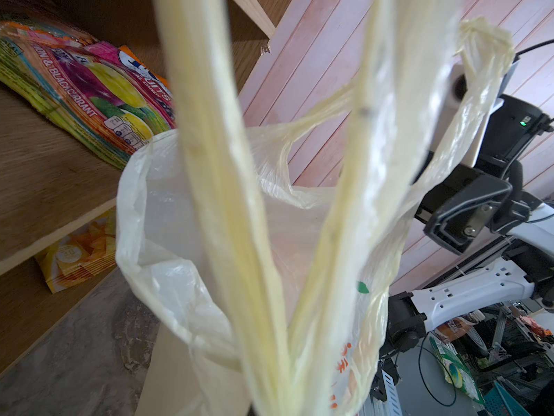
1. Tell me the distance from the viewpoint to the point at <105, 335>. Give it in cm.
25.6
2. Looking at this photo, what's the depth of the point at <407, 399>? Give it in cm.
49.7
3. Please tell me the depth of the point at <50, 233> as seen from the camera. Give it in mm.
130
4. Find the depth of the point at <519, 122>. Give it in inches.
9.3
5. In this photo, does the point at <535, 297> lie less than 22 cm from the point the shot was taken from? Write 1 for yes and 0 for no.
0
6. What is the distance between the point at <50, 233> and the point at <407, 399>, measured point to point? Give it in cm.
67.4
